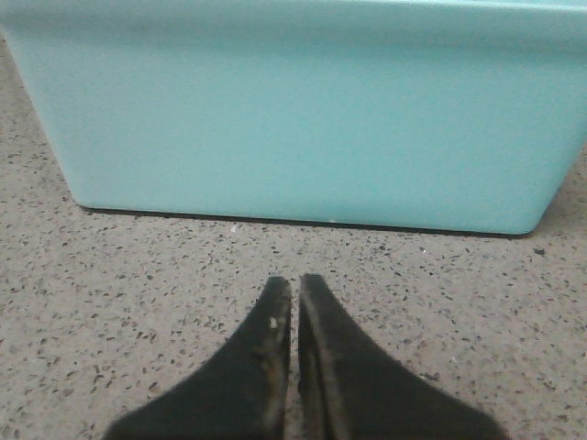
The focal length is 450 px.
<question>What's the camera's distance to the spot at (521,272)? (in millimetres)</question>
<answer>About 198 millimetres</answer>
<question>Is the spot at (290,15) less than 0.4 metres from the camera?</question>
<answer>Yes</answer>
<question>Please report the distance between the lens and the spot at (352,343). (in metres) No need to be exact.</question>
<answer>About 0.08 metres</answer>
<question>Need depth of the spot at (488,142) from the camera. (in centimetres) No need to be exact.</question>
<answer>About 18 centimetres</answer>
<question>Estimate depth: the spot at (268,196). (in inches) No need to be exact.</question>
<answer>About 8 inches</answer>
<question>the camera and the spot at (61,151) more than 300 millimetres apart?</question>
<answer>No</answer>
